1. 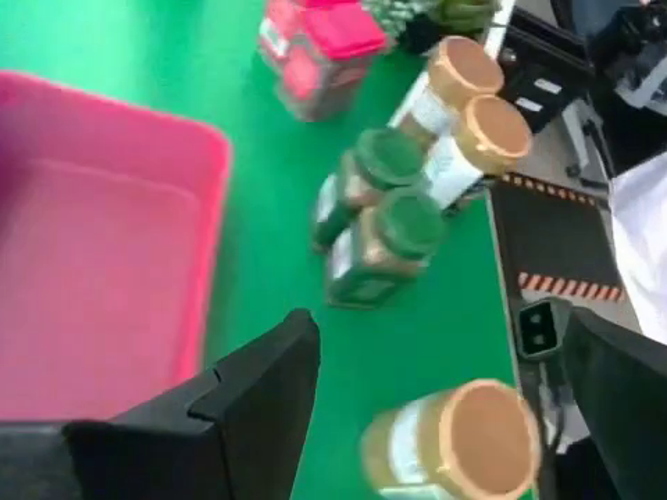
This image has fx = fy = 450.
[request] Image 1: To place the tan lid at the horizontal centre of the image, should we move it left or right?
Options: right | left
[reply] left
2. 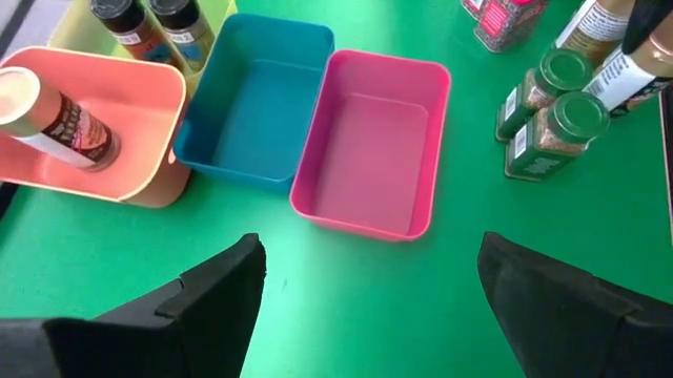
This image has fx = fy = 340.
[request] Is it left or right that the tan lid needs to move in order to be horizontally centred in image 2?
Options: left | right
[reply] right
